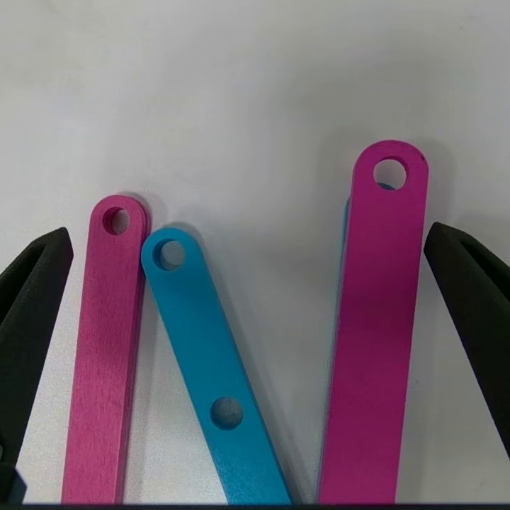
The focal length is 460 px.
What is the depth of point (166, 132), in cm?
15.2
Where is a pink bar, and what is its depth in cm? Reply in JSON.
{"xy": [363, 434], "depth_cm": 12.6}
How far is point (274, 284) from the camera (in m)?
0.143
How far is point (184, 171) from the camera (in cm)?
15.0
